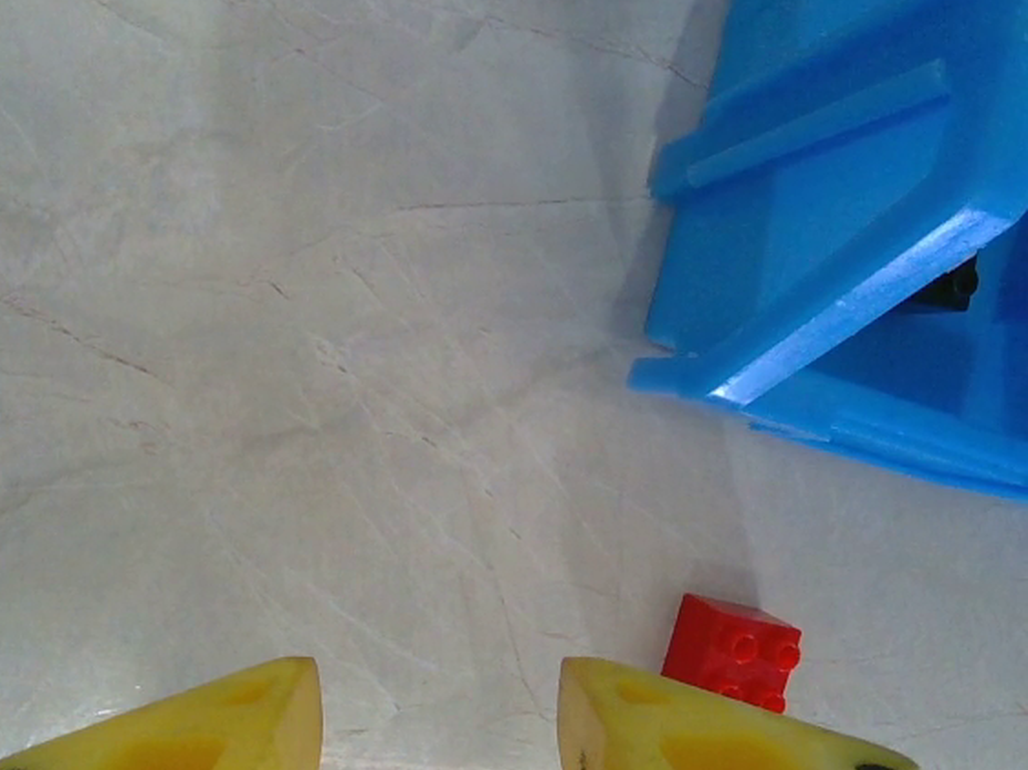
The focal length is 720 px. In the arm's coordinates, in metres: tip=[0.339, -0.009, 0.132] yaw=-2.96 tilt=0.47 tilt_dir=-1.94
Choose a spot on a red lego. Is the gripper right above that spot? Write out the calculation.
Red lego: at (729, 650)
Spot straight below the gripper: (331, 530)
Error right in the image: about 0.115 m
Error up in the image: about -0.039 m
Image right, in the arm's axes = (cos(yaw), sin(yaw)) = (cos(-2.96), sin(-2.96)) = (-0.984, -0.181)
Image up, in the arm's axes = (-sin(yaw), cos(yaw)) = (0.181, -0.984)
Move = error right * image right + error up * image up = 0.115 * (-0.984, -0.181) + (-0.039) * (0.181, -0.984) = (-0.120, 0.018) m
Goal = tip + move = (0.339, -0.009) + (-0.120, 0.018) = (0.219, 0.009) m
Distance to move = sqrt((-0.120)^2 + 0.018^2) = 0.121 m
Lined up (within 0.02 m)? 0.121 >= 0.02, so no
